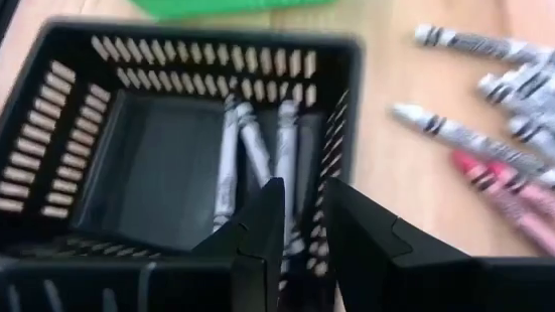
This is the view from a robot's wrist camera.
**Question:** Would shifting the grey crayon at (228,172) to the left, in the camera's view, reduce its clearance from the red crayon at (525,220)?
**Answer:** no

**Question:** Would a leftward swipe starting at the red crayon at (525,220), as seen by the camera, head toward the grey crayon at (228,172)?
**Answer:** yes

